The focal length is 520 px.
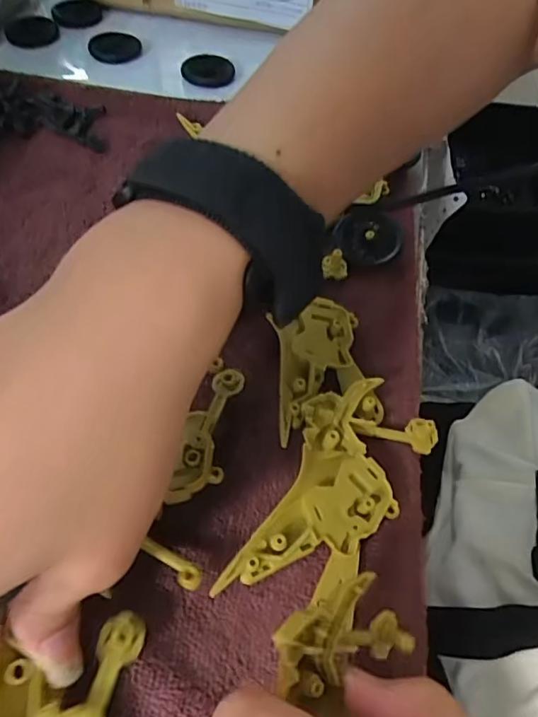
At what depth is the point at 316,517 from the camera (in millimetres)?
201

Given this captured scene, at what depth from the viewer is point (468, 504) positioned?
345 millimetres

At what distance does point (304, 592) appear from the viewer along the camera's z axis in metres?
0.195

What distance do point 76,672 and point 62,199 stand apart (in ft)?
0.815

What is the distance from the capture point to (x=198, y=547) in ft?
0.662

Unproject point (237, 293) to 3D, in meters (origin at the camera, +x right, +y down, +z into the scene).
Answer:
(-0.008, -0.017, 0.138)

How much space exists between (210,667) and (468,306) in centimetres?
104.0

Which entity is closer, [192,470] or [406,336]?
[192,470]

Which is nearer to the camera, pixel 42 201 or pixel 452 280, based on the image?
pixel 42 201

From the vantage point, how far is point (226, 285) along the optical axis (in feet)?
0.445

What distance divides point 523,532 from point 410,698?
205mm

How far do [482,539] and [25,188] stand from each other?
346 mm

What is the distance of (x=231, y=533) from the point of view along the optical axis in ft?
0.676

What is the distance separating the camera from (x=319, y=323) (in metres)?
0.252

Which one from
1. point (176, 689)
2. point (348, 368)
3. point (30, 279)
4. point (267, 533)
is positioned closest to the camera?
point (176, 689)

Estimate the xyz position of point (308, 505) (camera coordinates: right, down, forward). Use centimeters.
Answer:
(1.5, 5.7, 20.3)

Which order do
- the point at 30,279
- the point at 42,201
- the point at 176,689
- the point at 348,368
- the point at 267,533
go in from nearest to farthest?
the point at 176,689 < the point at 267,533 < the point at 348,368 < the point at 30,279 < the point at 42,201

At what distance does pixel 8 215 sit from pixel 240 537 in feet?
0.728

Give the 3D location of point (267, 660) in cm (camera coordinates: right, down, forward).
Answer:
(0.0, 10.5, 18.2)

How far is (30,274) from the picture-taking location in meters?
0.275

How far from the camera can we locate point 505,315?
1.064 m

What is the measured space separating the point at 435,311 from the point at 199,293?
3.426 ft

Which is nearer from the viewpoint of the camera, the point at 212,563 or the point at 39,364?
the point at 39,364
